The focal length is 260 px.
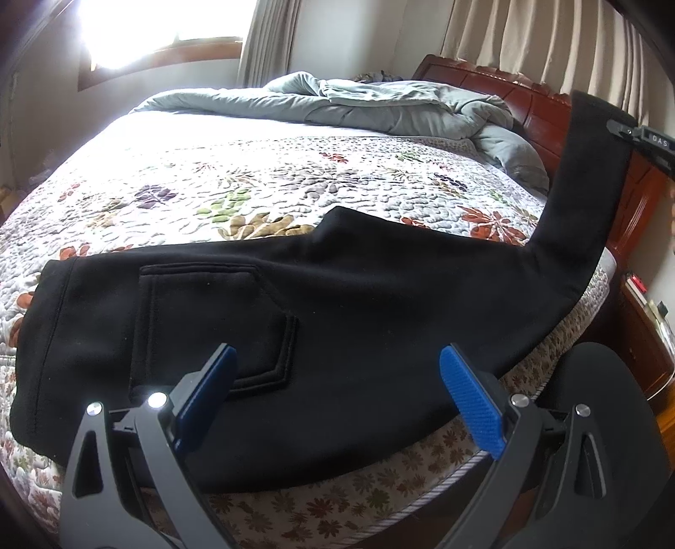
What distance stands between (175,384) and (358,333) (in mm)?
124

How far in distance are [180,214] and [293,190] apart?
0.162 meters

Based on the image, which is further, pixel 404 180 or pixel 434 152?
pixel 434 152

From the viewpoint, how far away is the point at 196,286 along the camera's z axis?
0.495 feet

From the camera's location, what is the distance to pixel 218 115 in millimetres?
889

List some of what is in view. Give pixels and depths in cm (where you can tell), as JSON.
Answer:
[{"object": "floral quilt", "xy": [253, 182], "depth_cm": 36.0}, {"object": "back pocket", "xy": [211, 321], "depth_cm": 14.1}, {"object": "rumpled grey duvet", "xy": [380, 106], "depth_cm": 82.6}, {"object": "nightstand", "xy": [646, 330]}]

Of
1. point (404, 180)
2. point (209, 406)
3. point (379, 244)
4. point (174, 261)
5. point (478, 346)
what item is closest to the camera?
point (209, 406)

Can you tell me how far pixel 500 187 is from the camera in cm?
63.8

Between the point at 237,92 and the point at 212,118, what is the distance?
0.227m

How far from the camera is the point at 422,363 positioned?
17.2 cm

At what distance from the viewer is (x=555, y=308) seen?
0.248 meters

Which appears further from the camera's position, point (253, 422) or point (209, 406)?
point (253, 422)

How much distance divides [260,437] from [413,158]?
2.313 ft

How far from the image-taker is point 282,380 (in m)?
0.136

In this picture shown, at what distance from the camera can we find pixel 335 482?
11.1 cm

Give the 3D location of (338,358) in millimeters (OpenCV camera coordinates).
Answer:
(-2, 52, 159)

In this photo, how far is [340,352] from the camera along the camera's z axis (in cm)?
16.3

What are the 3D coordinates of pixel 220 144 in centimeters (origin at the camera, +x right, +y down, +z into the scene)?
(-30.9, -33.9, 54.9)
